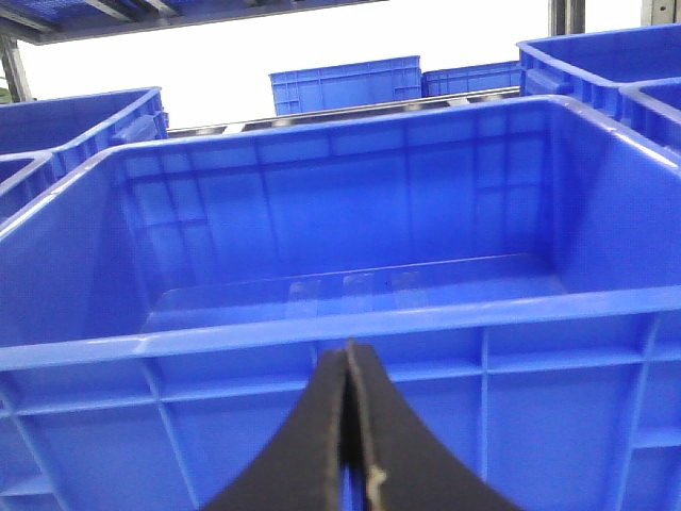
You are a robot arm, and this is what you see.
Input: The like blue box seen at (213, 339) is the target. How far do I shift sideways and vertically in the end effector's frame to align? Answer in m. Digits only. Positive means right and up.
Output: -0.054, -0.041
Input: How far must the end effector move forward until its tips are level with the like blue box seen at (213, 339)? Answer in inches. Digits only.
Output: 3.5
